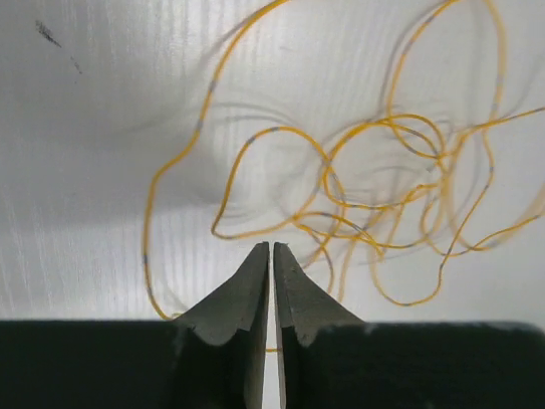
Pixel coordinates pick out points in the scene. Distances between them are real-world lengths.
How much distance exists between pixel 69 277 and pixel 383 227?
0.500ft

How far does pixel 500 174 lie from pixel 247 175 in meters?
0.16

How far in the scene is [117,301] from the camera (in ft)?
0.55

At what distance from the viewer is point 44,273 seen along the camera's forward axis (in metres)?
0.15

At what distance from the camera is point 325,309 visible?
0.08m

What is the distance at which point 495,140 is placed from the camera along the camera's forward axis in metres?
0.21

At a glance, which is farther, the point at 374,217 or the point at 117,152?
the point at 374,217

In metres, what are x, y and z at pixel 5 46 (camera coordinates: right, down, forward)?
(-0.074, -0.044, 0.106)

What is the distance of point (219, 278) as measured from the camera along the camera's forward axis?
0.600 feet

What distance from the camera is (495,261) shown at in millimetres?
281

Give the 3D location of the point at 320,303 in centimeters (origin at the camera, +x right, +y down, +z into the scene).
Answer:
(1.0, 2.2, 8.6)

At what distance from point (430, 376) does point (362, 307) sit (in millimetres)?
225

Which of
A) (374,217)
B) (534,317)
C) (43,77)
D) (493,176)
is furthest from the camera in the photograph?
(534,317)

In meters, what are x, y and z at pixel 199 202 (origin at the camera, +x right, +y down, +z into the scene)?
(-0.030, 0.000, 0.157)

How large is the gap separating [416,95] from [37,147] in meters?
0.15

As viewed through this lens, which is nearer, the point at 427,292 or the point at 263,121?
the point at 263,121

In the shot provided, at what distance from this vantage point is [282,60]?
140 millimetres

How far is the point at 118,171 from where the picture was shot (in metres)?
0.14

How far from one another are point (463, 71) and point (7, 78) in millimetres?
177

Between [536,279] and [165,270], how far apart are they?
12.46 inches

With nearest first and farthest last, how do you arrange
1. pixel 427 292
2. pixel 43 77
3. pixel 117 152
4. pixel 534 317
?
pixel 43 77
pixel 117 152
pixel 427 292
pixel 534 317

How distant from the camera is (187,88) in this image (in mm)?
132

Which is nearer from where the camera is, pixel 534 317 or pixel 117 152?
pixel 117 152
